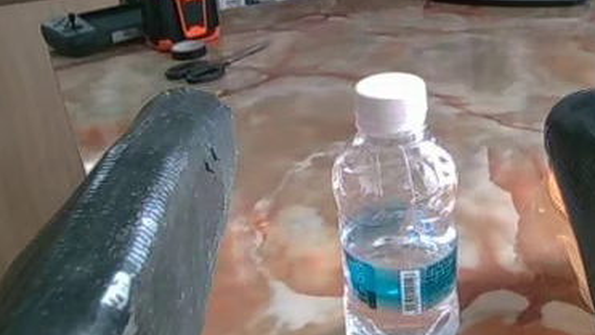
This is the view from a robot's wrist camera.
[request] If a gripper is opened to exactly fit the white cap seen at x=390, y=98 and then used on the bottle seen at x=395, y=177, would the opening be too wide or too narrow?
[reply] too narrow
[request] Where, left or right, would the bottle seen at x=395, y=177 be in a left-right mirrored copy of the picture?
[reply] left
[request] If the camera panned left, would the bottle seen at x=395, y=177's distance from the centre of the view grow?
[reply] yes
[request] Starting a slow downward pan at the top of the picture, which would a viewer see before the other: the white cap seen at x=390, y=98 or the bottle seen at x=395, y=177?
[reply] the white cap
